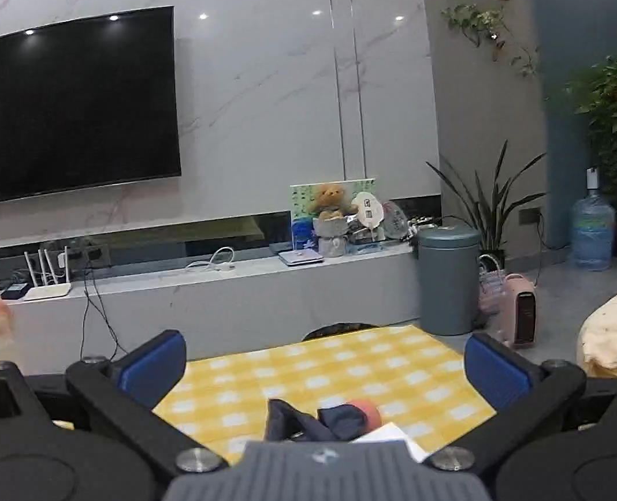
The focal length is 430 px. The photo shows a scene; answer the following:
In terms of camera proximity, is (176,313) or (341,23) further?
(341,23)

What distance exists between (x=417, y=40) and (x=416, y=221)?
0.86 meters

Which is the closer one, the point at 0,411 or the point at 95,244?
the point at 0,411

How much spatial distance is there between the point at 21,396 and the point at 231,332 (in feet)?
5.08

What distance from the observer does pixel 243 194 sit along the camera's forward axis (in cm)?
176.1

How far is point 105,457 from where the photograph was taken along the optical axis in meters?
0.05

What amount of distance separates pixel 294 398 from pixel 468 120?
1.83 metres

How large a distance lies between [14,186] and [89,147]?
0.37 m

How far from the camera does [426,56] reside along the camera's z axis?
1853 millimetres

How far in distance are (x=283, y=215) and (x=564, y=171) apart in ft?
5.32

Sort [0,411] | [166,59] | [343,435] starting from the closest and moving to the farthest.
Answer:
1. [0,411]
2. [343,435]
3. [166,59]

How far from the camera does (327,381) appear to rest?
0.57 m

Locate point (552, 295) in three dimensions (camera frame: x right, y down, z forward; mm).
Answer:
(1133, 221, 1795)

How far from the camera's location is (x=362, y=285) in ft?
5.45

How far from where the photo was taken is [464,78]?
1.92 m

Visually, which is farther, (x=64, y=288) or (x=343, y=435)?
(x=64, y=288)

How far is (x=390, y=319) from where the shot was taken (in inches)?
67.44

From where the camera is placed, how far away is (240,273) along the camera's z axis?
1.59 metres

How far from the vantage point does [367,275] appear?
166.1 centimetres

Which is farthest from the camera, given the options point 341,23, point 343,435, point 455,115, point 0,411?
point 455,115

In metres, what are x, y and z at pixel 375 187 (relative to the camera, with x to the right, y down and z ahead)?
(0.297, -0.277, 1.896)

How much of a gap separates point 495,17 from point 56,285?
245.7cm

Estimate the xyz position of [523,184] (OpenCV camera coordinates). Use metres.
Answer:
(1.142, -0.346, 2.090)
